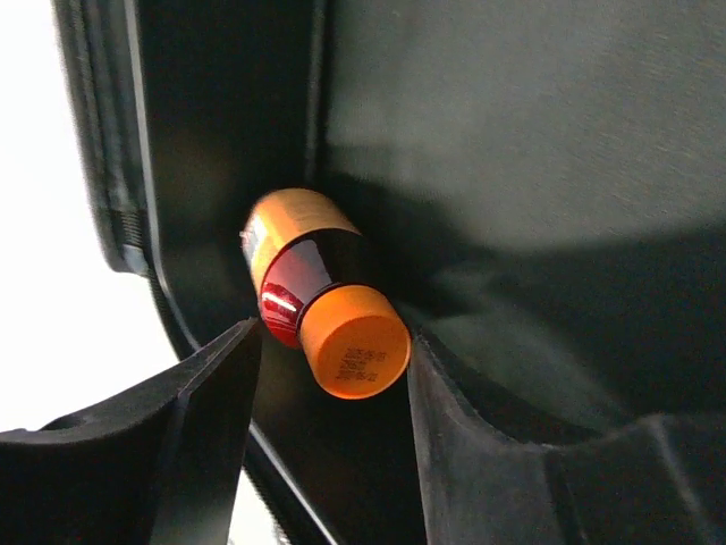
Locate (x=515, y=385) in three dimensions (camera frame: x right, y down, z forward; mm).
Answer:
(51, 38, 167)

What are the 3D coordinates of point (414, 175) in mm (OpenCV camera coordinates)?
(18, -35, 179)

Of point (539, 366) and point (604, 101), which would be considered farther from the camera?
point (539, 366)

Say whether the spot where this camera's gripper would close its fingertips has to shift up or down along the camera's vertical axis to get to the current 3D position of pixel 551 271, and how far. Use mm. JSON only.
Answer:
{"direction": "up", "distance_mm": 18}

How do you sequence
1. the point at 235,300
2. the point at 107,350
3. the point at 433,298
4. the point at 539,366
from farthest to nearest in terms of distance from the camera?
the point at 107,350, the point at 235,300, the point at 433,298, the point at 539,366

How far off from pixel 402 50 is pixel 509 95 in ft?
0.15

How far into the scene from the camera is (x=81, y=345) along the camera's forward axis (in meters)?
0.68

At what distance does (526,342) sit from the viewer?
15.8cm

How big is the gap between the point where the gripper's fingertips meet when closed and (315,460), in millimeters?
40

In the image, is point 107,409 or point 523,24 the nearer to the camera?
point 107,409

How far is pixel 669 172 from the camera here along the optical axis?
11.4 cm

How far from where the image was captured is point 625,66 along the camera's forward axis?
0.380ft

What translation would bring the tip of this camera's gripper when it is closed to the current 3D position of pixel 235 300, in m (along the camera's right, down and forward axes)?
(-0.045, -0.006, 0.058)

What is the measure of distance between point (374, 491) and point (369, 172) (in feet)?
0.38

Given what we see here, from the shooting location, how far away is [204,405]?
91 mm

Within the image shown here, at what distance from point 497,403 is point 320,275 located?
7.7 cm

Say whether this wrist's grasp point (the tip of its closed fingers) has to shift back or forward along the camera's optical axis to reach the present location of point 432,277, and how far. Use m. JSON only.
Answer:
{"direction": "forward", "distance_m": 0.036}

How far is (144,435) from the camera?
0.07 m

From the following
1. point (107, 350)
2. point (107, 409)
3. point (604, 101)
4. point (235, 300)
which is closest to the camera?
point (107, 409)

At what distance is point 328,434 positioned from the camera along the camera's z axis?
0.16 m

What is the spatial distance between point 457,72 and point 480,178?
3.4 cm

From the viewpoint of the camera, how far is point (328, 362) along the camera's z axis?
0.13m

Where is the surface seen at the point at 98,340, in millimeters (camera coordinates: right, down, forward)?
(-376, 95, 684)

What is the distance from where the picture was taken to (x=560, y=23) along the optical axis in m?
0.12

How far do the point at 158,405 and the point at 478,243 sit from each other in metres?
0.12

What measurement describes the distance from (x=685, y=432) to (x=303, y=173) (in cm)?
20.3

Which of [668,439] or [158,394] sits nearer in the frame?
[668,439]
